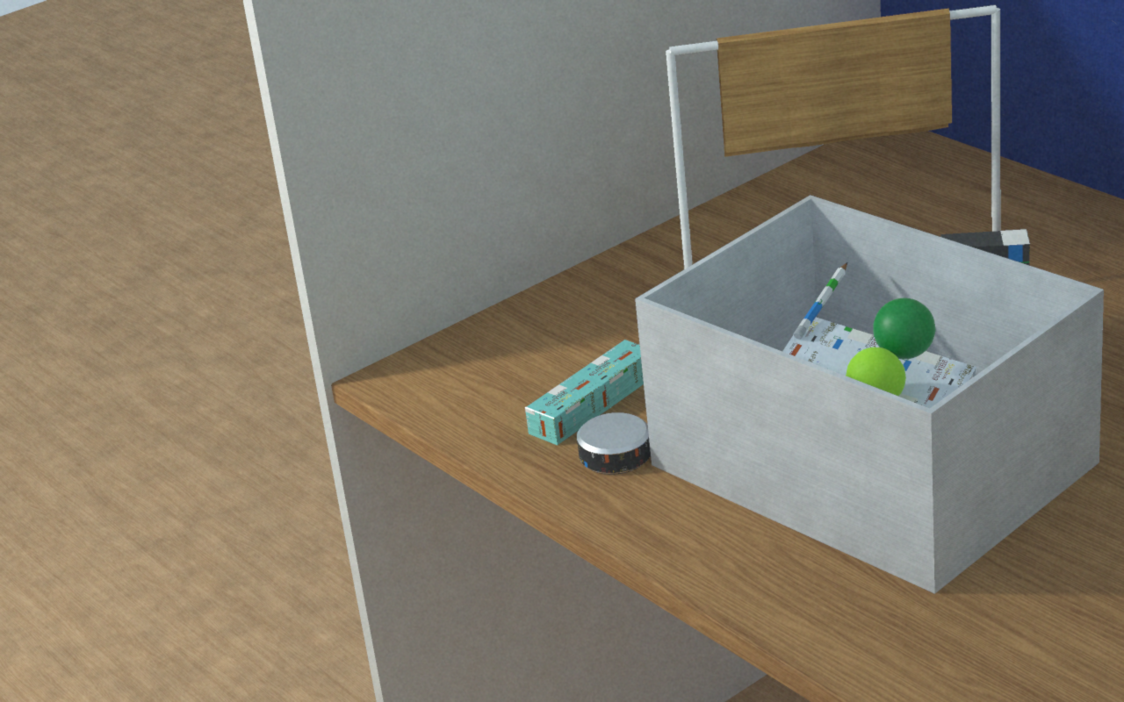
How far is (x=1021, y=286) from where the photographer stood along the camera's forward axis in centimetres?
235.1

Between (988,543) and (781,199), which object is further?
(781,199)

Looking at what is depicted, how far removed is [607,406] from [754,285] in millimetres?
237

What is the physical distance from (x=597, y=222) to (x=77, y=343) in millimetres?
2123

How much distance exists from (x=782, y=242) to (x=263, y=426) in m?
2.035

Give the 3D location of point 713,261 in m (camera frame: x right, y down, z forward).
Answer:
(0.171, -0.102, 2.435)

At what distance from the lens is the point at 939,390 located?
234.5 centimetres

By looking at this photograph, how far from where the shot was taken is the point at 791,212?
98.88 inches

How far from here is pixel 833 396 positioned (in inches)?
86.61

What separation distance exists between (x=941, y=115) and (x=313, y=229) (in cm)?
77.0

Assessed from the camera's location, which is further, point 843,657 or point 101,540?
point 101,540

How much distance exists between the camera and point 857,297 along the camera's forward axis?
254.6 cm

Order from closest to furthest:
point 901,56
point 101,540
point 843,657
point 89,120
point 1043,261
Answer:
point 843,657 → point 901,56 → point 1043,261 → point 101,540 → point 89,120

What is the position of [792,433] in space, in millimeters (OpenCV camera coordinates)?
(243, 87, 2273)

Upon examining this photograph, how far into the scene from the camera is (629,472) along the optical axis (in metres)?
2.470

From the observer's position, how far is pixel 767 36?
252.2 centimetres

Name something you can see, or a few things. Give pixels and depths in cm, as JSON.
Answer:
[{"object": "pencil", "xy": [820, 302], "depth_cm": 243.5}, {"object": "ball", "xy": [904, 327], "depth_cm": 229.9}]

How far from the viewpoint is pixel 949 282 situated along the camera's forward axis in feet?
7.963
